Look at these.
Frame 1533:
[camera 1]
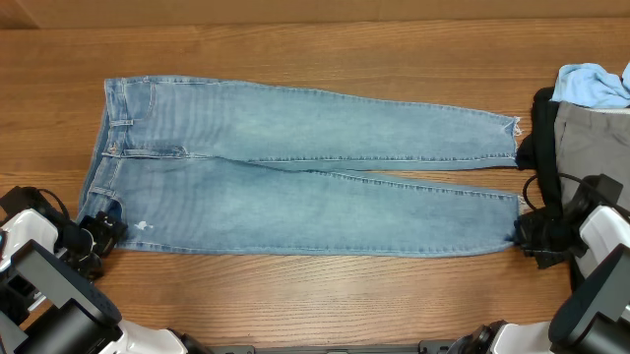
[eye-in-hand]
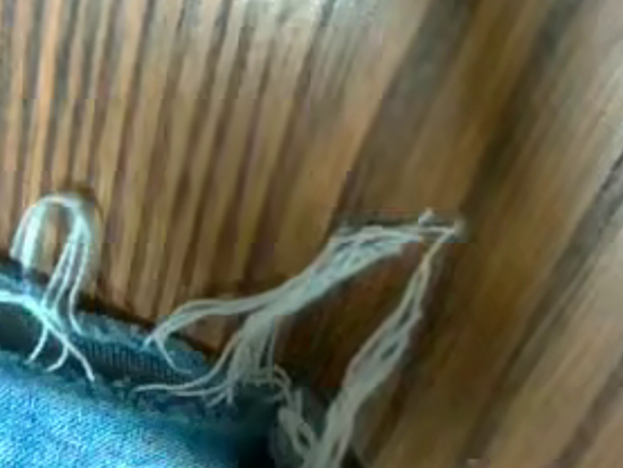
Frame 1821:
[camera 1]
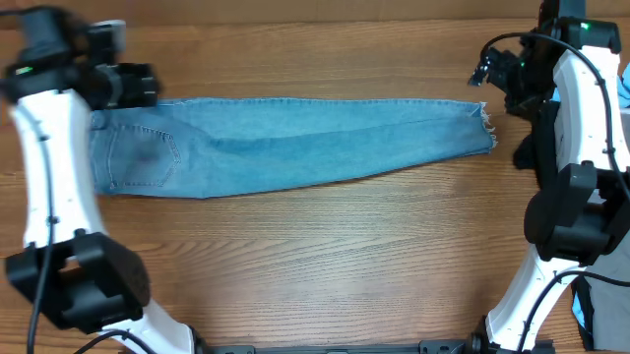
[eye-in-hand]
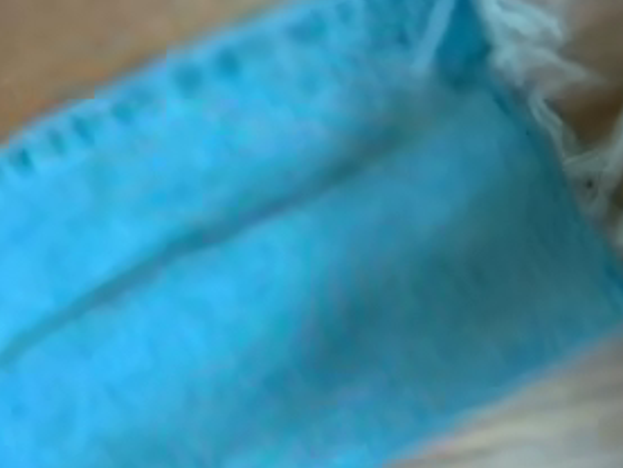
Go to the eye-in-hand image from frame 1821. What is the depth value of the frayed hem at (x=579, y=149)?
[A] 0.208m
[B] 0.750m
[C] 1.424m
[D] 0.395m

[A] 0.208m

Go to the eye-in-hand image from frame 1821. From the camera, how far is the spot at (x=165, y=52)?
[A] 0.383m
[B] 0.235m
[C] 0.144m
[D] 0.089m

[B] 0.235m

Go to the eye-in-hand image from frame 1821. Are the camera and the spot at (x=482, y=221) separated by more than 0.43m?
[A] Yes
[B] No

[B] No

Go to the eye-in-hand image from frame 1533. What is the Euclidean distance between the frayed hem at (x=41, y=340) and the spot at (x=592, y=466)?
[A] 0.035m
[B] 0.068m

[B] 0.068m

